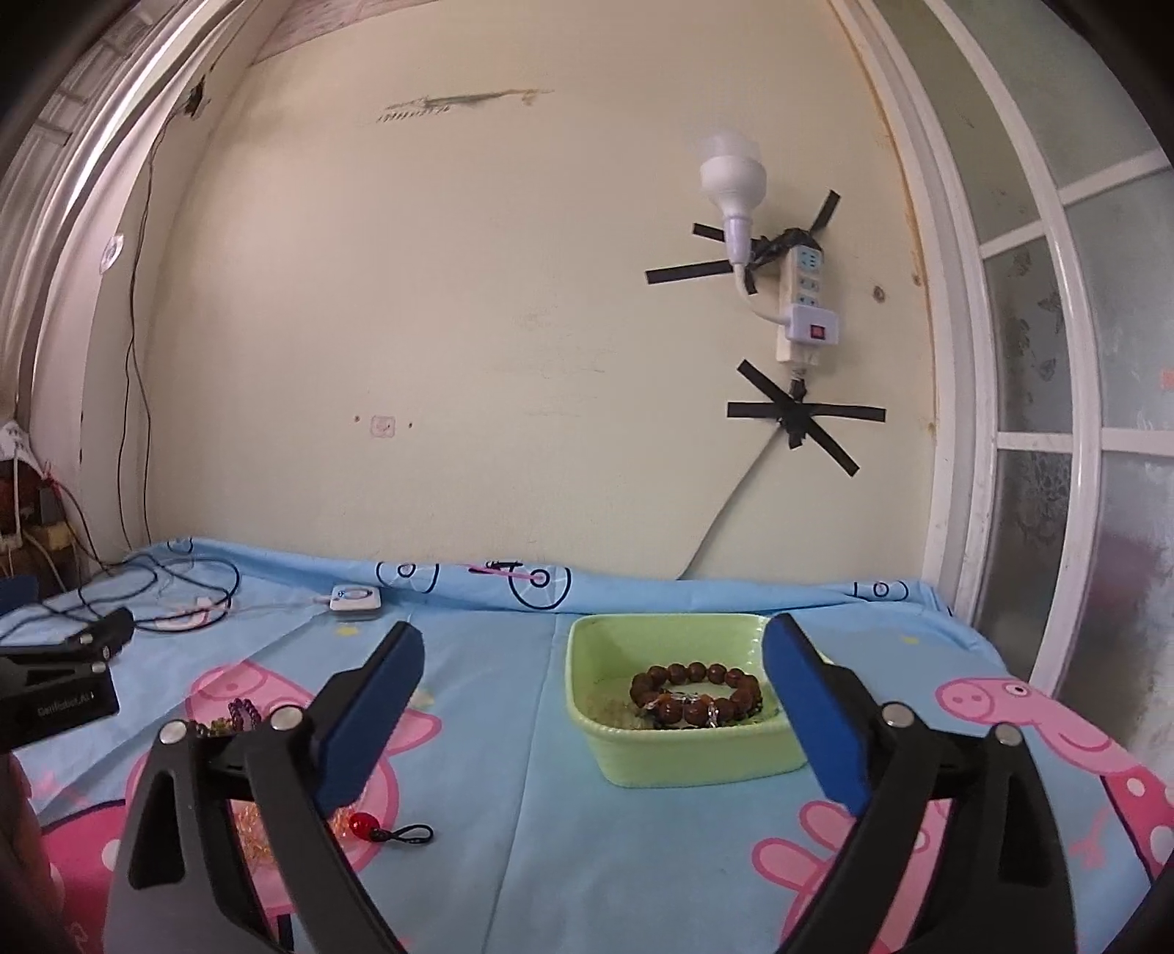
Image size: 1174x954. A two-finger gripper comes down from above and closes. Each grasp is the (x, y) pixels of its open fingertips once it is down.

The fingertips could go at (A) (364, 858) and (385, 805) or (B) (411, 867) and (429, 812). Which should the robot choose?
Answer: A

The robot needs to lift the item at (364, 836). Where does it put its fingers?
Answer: [[360, 853], [382, 808]]

